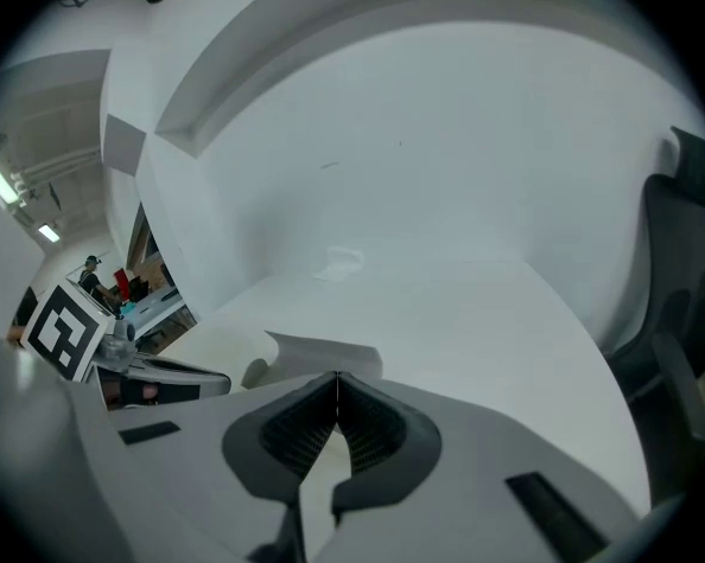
Query: Depth comparison between the spot at pixel column 329, row 302 and the case near column 343, row 262: which is farther?
Result: the case near column 343, row 262
Query: distance from camera to the spot at pixel column 413, row 128 (m)? Roughly is fine.
Result: 0.29m
Query: What's the depth to the spot at pixel column 374, row 337 (m)? Roughly is fine.
Result: 0.26m
Query: In this picture, how far from the camera is the spot at pixel column 471, row 209 (m)? Roughly is fine.
Result: 0.33m
Query: Estimate the distance that separates the spot at pixel column 239, row 326 and the case near column 343, row 262. Use m. Roughly is fine.
Result: 0.32m
Query: Looking at this photo, what's the depth of the spot at pixel column 239, row 326 (m)? Roughly is fine.
Result: 0.36m
Query: What's the camera depth reading for the spot at pixel column 366, row 301 (m)? Roughly is fine.
Result: 0.35m
